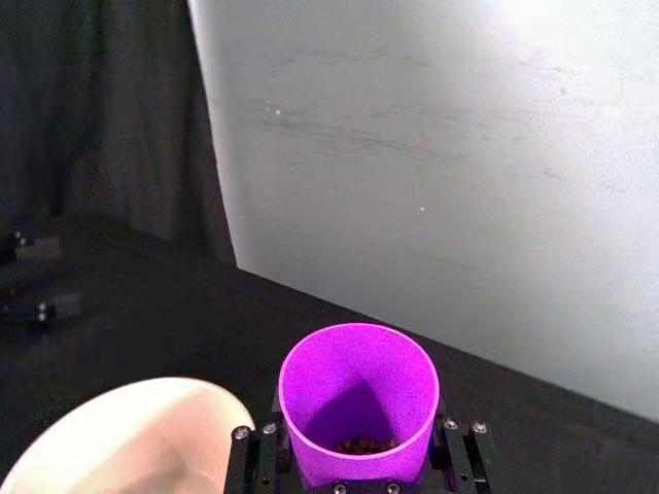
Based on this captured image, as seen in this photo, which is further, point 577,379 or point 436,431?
point 577,379

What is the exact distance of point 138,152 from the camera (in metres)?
0.836

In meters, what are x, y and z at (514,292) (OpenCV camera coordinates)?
(0.313, 0.076, 0.680)

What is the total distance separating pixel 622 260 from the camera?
579mm

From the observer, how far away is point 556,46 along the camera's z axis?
20.94 inches

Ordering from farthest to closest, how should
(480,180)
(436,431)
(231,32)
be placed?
(231,32)
(480,180)
(436,431)

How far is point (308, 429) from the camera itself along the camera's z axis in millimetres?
161

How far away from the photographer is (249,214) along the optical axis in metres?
0.959

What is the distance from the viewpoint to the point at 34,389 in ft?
1.262

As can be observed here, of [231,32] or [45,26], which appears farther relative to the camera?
[231,32]

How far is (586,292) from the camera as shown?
62.1 cm

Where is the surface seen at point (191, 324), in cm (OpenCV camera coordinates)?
(-16.1, 9.0, 47.4)

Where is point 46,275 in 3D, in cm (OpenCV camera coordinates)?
(-39.8, 3.9, 56.8)

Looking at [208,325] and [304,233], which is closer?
[208,325]

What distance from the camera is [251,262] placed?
101.7 cm

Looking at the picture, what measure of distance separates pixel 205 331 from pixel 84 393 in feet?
0.422

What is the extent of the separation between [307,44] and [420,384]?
71.2 cm

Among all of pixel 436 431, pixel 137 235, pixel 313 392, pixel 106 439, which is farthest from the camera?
pixel 137 235

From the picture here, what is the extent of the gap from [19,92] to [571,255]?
95.7 centimetres

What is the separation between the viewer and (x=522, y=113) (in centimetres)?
58.0

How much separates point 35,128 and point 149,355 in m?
0.563

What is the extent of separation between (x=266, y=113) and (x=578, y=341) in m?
0.705

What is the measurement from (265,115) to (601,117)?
23.03 inches
